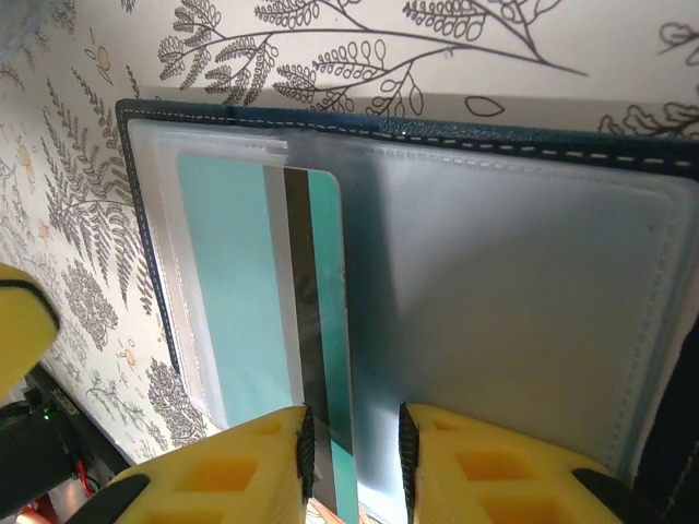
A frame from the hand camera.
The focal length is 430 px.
please estimate depth for the spot at pixel [559, 123]
Measure in metres. No need to be exact.
0.06 m
Say the depth of the spot at pixel [71, 76]. Measure in metres. No need to be exact.
0.16 m
How far back from the lens is the spot at pixel [251, 91]? Measure in metres. No need to be exact.
0.10 m
How much distance separates the camera from the spot at pixel [466, 371]? Measure in metres. No need to be exact.
0.08 m
Which is the closer of the two, the spot at pixel [186, 177] or the spot at pixel [465, 448]?
the spot at pixel [465, 448]
How far from the camera would you say the spot at pixel [359, 440] is? Measure in metres. No need to be exact.
0.11 m
what's the real distance the spot at pixel [251, 91] to the spot at pixel [466, 371]
Measure in metres. No need to be exact.
0.08 m
What is the direct line distance between the spot at pixel [71, 76] and the spot at pixel [359, 440]? Measure in metres. No need to be exact.
0.17 m
